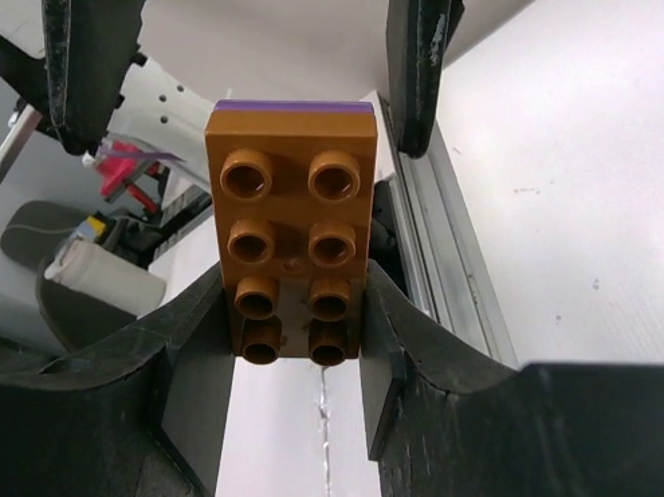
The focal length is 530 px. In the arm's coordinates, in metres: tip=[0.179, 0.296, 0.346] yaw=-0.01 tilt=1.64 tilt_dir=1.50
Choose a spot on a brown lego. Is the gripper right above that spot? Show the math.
Brown lego: pixel (291, 236)
Spot straight below the gripper: (298, 269)
Offset right in the image: about 0.026 m
Offset up in the image: about -0.023 m (as if seen from straight overhead; perspective puts the point's pixel above the landing spot)
Image right, in the arm's axes = (cos(yaw), sin(yaw)) = (cos(-0.01), sin(-0.01)) = (1.000, -0.010)
Image up, in the arm's axes = (-sin(yaw), cos(yaw)) = (0.010, 1.000)
Move = offset right * image right + offset up * image up = 0.026 * (1.000, -0.010) + (-0.023) * (0.010, 1.000) = (0.026, -0.023) m
Goal = tip + move = (0.179, 0.296) + (0.026, -0.023) = (0.205, 0.273) m
Distance to move = sqrt(0.026^2 + (-0.023)^2) = 0.035 m
Lined up (within 0.02 m)? 0.035 >= 0.02, so no
